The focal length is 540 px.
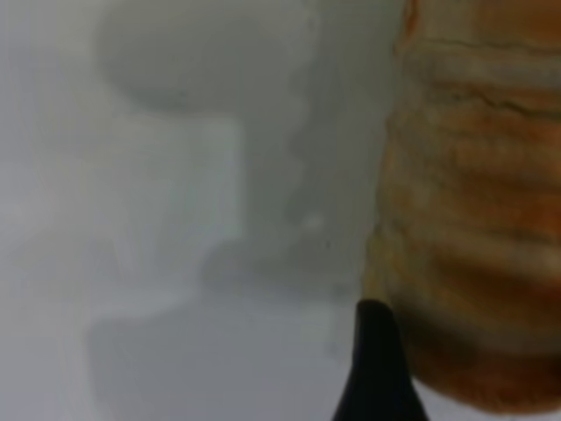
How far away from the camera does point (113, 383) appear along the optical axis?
0.495 ft

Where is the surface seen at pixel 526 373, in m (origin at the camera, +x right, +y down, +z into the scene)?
(0.047, 0.030, 0.106)

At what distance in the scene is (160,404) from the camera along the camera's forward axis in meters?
0.15

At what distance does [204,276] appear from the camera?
14.7cm

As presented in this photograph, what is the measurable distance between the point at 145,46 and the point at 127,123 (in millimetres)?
20

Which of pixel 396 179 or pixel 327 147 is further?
pixel 327 147

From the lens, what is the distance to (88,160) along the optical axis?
13.9 cm

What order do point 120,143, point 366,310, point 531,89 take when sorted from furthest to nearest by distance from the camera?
point 120,143 → point 366,310 → point 531,89

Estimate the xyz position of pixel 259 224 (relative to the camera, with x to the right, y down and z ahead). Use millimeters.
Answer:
(-7, 2, 146)

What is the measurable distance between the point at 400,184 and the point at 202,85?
58 mm

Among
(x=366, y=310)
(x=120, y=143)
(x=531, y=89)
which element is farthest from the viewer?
(x=120, y=143)

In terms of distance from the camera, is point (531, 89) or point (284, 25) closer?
point (531, 89)

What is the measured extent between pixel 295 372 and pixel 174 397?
0.04 m

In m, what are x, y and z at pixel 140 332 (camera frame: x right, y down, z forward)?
(-0.040, 0.032, 0.149)

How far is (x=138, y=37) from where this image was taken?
5.32 inches

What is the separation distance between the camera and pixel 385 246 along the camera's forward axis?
0.395ft

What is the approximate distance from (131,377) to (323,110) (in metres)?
0.09

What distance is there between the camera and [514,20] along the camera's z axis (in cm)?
9.7

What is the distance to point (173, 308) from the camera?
148 mm

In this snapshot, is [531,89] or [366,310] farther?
[366,310]

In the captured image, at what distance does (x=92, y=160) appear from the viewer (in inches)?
5.49
